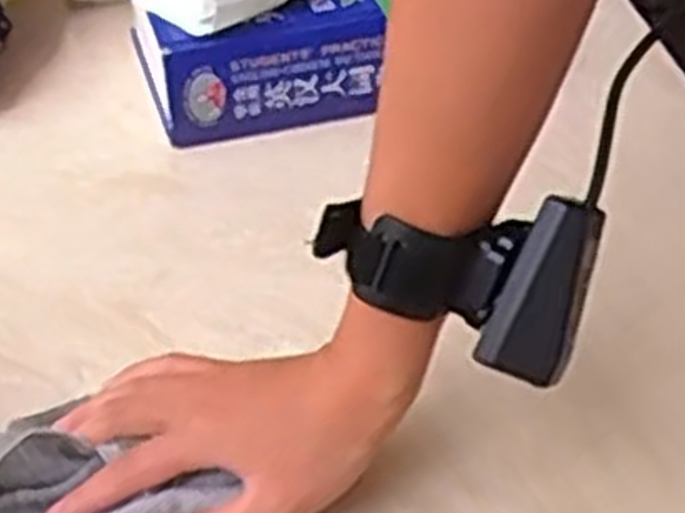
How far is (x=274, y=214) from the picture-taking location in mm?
657

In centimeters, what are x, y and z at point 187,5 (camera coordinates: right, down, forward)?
(-9.2, -14.7, 67.4)

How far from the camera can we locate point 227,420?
1.546 feet

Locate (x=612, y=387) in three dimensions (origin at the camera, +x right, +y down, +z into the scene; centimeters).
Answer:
(12.4, 6.2, 56.5)

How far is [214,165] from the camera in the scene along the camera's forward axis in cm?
69.4

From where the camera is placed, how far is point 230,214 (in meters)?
0.66

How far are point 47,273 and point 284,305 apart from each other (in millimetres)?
132

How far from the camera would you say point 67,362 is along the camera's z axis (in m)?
0.57

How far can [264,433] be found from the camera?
1.530 ft

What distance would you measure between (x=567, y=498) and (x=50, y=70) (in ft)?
1.47

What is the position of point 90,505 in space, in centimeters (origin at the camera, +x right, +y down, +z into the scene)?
(-10.7, 10.6, 47.8)

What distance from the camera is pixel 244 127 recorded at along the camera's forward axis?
0.71m

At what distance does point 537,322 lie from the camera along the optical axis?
450 mm

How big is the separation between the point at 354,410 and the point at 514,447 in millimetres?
103

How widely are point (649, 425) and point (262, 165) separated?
0.27 m

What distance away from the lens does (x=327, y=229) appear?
1.470 ft

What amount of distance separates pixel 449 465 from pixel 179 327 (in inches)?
6.34
